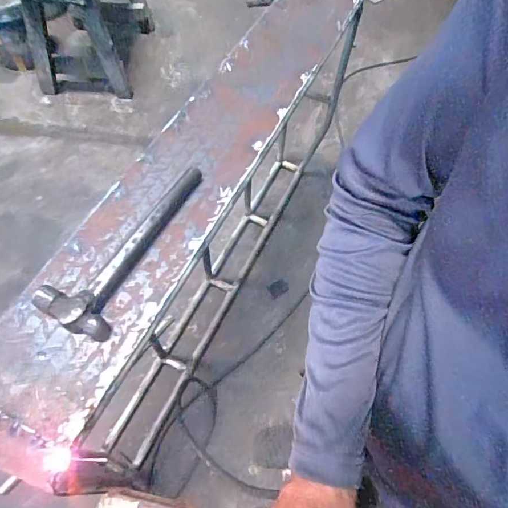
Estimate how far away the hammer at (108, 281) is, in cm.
62.9
